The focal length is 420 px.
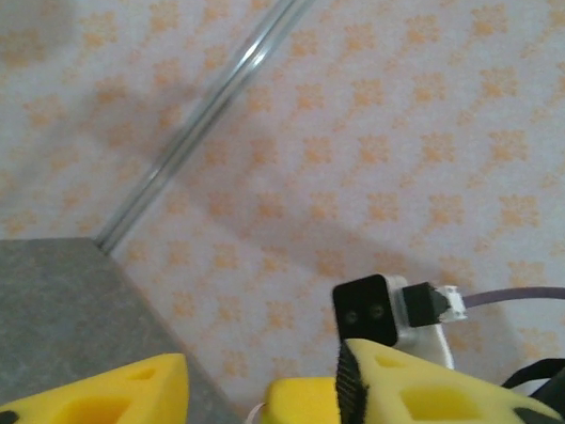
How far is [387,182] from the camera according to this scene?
2.204 feet

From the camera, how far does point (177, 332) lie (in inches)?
30.44

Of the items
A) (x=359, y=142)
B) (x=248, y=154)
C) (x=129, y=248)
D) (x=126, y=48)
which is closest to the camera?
(x=126, y=48)

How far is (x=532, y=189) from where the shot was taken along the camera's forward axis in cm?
61.0

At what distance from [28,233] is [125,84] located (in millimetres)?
290

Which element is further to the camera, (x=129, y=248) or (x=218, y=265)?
(x=129, y=248)

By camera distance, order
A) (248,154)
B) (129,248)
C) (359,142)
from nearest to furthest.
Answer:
(359,142)
(248,154)
(129,248)

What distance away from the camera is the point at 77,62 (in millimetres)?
495

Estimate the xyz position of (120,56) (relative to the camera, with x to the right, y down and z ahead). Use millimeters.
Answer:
(-214, -206, 538)

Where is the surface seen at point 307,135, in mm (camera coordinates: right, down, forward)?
(41, -130, 713)

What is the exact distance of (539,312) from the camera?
60.4 centimetres

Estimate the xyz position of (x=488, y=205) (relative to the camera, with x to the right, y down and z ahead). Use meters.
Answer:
(0.299, -0.009, 0.627)

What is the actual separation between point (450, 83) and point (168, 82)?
0.433 meters

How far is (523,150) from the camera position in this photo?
61.5 cm

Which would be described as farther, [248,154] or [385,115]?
[248,154]

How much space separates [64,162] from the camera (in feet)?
1.960

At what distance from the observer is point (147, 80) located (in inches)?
23.96

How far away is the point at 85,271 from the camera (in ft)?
2.273

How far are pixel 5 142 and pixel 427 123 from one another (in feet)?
1.935

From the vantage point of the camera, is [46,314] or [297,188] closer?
[46,314]

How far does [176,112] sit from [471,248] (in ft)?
1.701

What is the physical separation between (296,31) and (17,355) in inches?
25.10

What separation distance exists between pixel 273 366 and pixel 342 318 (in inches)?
19.80
